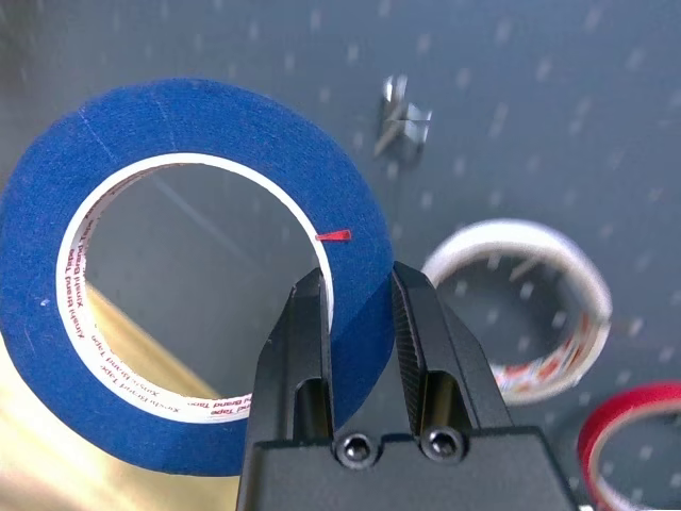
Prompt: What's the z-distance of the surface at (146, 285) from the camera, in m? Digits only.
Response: 0.344

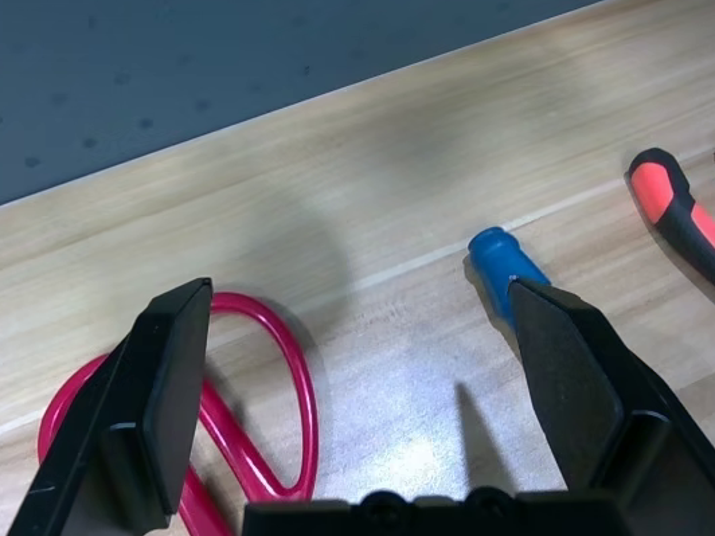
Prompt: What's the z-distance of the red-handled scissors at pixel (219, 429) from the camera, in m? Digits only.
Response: 0.172

